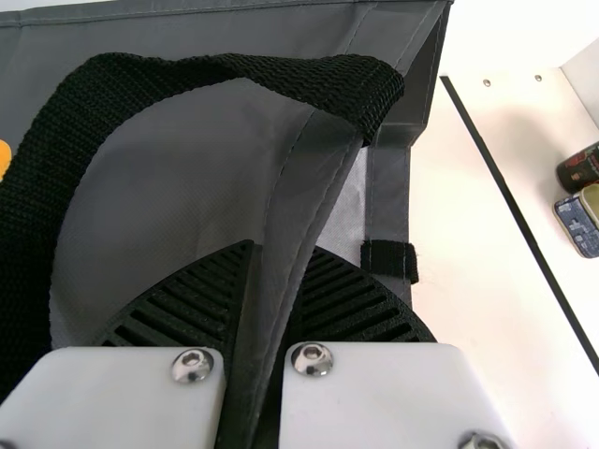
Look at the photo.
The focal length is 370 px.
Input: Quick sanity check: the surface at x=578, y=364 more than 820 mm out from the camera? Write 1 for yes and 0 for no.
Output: 0
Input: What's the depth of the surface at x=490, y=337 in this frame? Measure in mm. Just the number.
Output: 437
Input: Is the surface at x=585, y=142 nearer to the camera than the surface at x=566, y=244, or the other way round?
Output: surface at x=566, y=244
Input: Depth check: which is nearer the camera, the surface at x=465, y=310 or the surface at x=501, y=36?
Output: surface at x=465, y=310
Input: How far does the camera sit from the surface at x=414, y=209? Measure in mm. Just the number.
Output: 469
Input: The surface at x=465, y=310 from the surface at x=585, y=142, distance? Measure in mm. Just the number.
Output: 438
